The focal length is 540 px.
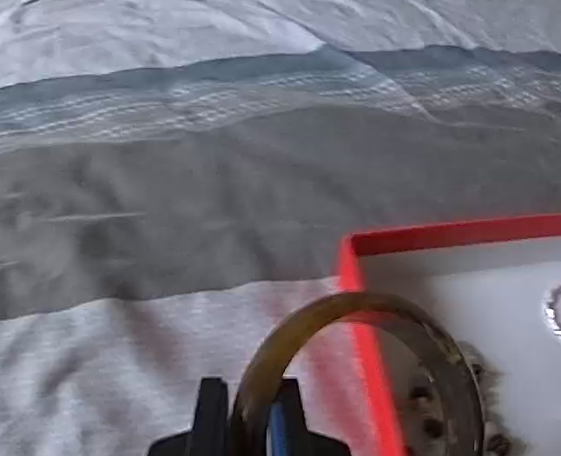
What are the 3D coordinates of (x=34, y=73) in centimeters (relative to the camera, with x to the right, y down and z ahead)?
(-21.6, -14.0, 42.4)

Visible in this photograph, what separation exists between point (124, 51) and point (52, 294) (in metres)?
0.290

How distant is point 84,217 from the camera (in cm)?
29.1

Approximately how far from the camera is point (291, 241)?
29.1 centimetres

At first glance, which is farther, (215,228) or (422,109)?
(422,109)

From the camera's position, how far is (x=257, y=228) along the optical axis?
0.297 meters

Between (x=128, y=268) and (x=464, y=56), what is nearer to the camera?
(x=128, y=268)

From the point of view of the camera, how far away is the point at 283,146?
354 millimetres

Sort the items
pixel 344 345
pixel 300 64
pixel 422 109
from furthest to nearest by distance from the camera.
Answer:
pixel 300 64, pixel 422 109, pixel 344 345

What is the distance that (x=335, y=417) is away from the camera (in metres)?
0.219

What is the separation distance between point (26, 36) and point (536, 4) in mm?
670

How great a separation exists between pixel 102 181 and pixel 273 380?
234 mm

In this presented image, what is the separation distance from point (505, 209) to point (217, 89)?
23.2 centimetres

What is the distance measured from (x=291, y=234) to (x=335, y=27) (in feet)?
0.995

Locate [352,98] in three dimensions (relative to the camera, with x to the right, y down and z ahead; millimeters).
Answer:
(56, -101, 408)

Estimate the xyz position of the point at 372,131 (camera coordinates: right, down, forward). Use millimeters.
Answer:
(66, -69, 375)

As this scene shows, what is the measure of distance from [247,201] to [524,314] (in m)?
0.169

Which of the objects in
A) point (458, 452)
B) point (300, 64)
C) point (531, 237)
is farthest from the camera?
point (300, 64)

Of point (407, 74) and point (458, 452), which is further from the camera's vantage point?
point (407, 74)

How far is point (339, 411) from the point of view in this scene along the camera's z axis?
0.725 ft

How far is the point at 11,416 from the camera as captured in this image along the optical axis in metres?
0.201

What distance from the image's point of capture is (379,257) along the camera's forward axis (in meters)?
0.256

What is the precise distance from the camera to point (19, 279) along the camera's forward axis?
0.253 meters
